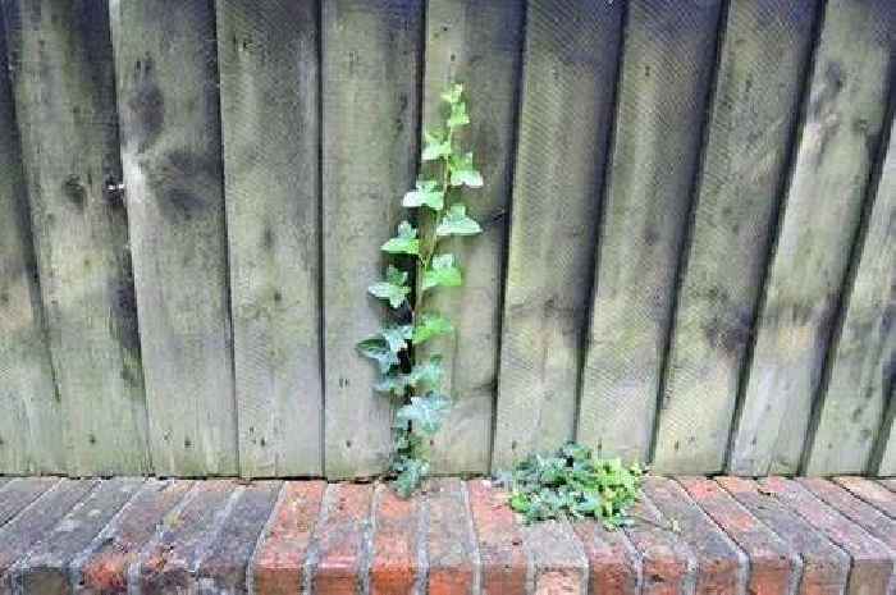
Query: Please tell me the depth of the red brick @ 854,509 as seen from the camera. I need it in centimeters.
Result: approximately 121cm
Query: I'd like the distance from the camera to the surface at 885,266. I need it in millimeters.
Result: approximately 1197mm
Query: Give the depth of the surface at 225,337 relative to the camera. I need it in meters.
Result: approximately 1.18m
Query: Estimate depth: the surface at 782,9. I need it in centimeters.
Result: approximately 109cm
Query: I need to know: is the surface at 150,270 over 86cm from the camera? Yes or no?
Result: yes
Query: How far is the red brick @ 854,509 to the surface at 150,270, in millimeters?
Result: approximately 1023mm
